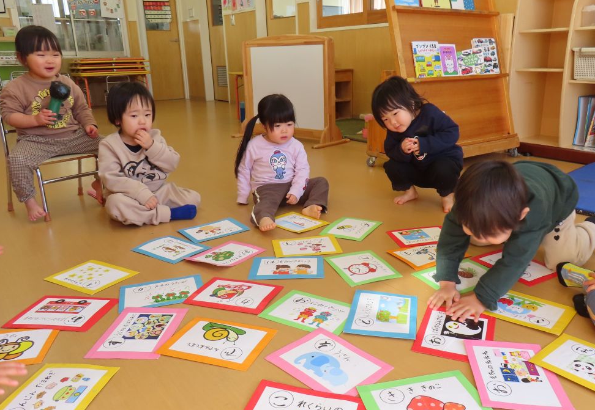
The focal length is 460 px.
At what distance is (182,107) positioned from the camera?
6986 mm

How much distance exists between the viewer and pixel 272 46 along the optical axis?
3.96 meters

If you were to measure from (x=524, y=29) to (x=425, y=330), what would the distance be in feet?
8.54

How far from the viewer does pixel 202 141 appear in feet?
13.3

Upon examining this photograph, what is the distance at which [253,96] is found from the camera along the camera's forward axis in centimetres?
421

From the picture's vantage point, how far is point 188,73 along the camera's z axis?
8.41 metres

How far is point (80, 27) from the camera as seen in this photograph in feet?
23.3

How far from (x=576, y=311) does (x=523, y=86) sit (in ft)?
7.77

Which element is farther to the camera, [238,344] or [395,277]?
[395,277]

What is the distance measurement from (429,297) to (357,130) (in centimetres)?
306

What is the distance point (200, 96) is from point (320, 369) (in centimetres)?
779

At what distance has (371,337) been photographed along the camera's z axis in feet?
3.86

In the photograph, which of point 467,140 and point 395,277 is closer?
point 395,277

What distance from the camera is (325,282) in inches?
58.2

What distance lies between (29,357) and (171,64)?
789 cm

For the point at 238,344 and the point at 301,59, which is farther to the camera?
the point at 301,59

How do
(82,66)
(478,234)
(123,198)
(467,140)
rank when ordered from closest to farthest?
1. (478,234)
2. (123,198)
3. (467,140)
4. (82,66)

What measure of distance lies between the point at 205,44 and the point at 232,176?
225 inches

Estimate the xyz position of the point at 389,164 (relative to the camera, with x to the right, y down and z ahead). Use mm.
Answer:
(464, -204, 2308)

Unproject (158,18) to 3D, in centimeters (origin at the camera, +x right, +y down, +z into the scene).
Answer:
(-241, -323, 795)

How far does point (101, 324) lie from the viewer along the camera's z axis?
4.20ft

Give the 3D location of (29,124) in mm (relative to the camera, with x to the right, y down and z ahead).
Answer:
(-1249, -376, 2135)

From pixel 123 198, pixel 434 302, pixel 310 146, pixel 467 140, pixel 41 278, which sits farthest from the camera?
pixel 310 146
